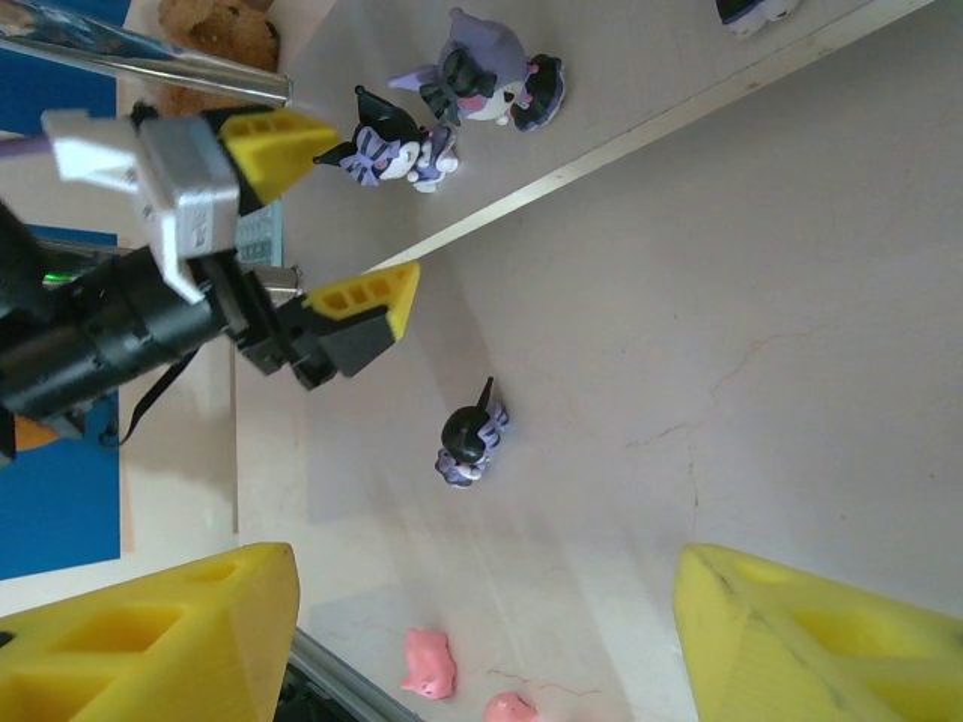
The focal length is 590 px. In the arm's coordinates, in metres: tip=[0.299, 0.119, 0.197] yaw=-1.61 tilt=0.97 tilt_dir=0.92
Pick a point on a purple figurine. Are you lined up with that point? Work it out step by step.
Purple figurine: at (483, 78)
Where the gripper would land if it went straight down: (877, 464)
Gap right in the picture: about -0.092 m
Gap up in the picture: about 0.140 m
Picture right, in the arm's axes = (cos(yaw), sin(yaw)) = (cos(-1.61), sin(-1.61)) = (-0.039, -0.999)
Picture up, in the arm's axes = (-sin(yaw), cos(yaw)) = (0.999, -0.039)
Move = gap right * picture right + gap up * picture up = -0.092 * (-0.039, -0.999) + 0.140 * (0.999, -0.039) = (0.143, 0.086) m
Goal = tip + move = (0.299, 0.119) + (0.143, 0.086) = (0.442, 0.205) m
Length of the move = sqrt(0.143^2 + 0.086^2) = 0.167 m
Lined up (within 0.02 m)? 0.167 >= 0.02, so no
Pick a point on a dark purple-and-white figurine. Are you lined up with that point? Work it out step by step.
Dark purple-and-white figurine: at (473, 429)
Where the gripper would land if it went straight down: (877, 464)
Gap right in the picture: about -0.199 m
Gap up in the picture: about -0.001 m
Picture right, in the arm's axes = (cos(yaw), sin(yaw)) = (cos(-1.61), sin(-1.61)) = (-0.039, -0.999)
Picture up, in the arm's axes = (-sin(yaw), cos(yaw)) = (0.999, -0.039)
Move = gap right * picture right + gap up * picture up = -0.199 * (-0.039, -0.999) + (-0.001) * (0.999, -0.039) = (0.007, 0.199) m
Goal = tip + move = (0.299, 0.119) + (0.007, 0.199) = (0.306, 0.318) m
Length of the move = sqrt(0.007^2 + 0.199^2) = 0.199 m
Lined up (within 0.02 m)? 0.199 >= 0.02, so no
